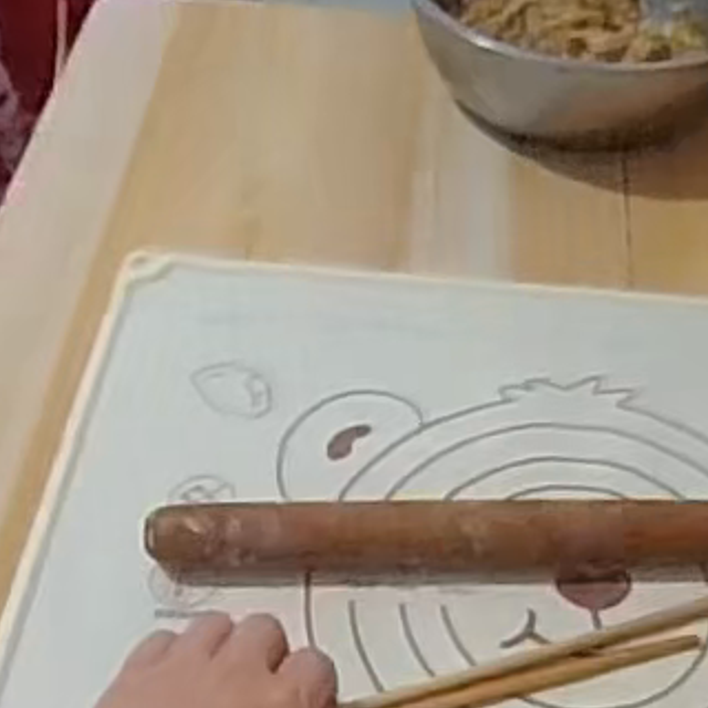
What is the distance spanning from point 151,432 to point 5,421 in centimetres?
6.7

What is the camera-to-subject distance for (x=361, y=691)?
50.6 cm

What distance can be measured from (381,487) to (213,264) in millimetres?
180

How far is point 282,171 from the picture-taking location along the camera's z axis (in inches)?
29.89

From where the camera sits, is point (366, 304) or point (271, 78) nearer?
point (366, 304)

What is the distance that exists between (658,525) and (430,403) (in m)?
0.14

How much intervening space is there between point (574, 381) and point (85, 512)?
0.24 meters

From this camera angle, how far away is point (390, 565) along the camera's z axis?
540 millimetres

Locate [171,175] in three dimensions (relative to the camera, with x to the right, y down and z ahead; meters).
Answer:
(-0.101, -0.099, 0.748)

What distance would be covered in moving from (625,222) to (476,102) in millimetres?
119

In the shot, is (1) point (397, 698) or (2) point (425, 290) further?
(2) point (425, 290)

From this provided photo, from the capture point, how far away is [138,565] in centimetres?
55.6

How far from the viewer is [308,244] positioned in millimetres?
717

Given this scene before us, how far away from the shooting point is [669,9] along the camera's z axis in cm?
83.3

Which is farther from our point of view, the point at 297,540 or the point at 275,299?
the point at 275,299

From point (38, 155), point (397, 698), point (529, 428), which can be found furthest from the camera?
point (38, 155)

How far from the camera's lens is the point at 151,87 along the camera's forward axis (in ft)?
2.65

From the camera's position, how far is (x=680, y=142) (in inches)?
30.65

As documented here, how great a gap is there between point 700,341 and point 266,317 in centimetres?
22.8

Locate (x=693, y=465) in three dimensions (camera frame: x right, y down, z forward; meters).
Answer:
(0.164, 0.054, 0.596)

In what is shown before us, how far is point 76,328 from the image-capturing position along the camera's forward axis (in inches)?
25.91

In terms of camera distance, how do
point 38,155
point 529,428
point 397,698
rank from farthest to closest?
point 38,155
point 529,428
point 397,698

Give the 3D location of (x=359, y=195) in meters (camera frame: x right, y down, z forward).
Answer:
(0.005, -0.091, 0.748)
